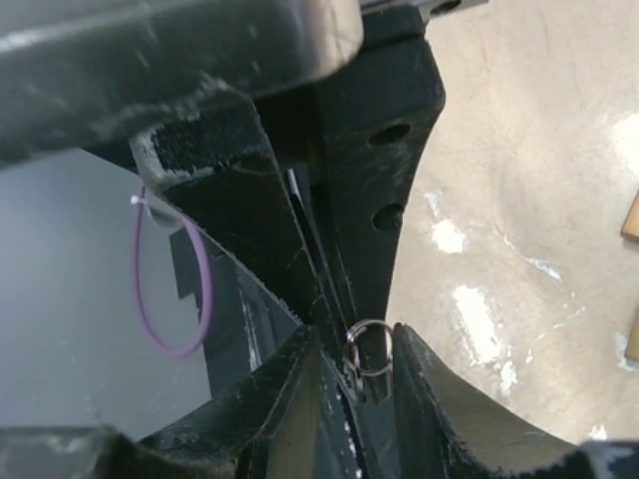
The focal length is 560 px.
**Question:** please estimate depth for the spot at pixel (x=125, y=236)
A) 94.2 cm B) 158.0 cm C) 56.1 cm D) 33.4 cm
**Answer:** C

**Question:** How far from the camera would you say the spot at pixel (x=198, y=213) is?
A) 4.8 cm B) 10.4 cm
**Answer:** B

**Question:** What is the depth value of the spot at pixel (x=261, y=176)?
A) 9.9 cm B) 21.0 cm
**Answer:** A

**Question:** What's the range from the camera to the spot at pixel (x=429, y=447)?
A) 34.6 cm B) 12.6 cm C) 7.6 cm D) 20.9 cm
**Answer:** C

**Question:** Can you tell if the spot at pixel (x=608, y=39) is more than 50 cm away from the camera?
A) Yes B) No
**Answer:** B

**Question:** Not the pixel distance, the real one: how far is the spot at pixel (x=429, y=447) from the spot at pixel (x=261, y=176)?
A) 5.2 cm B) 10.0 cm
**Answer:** A

